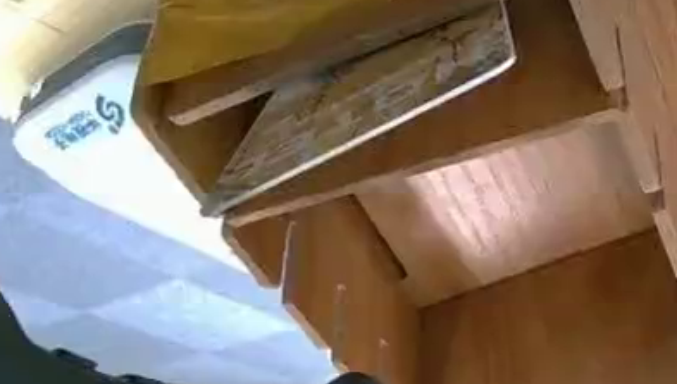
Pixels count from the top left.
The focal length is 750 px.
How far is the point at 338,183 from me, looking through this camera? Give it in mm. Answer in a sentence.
In camera coordinates, the point at 338,183 has a depth of 172 millimeters.

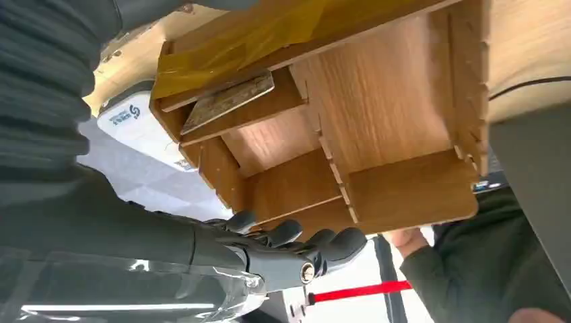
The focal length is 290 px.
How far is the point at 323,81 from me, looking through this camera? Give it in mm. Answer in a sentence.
In camera coordinates, the point at 323,81 has a depth of 223 millimeters.

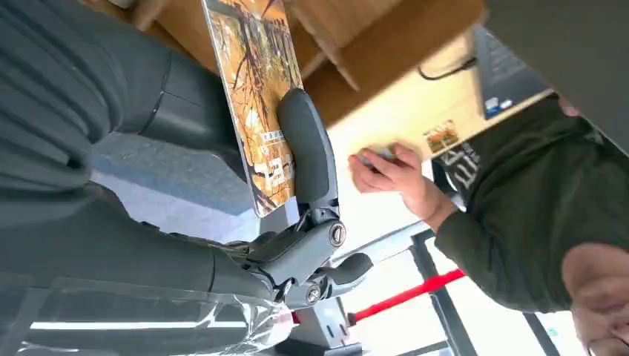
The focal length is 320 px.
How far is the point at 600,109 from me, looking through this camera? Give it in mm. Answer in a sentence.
In camera coordinates, the point at 600,109 has a depth of 233 millimeters.

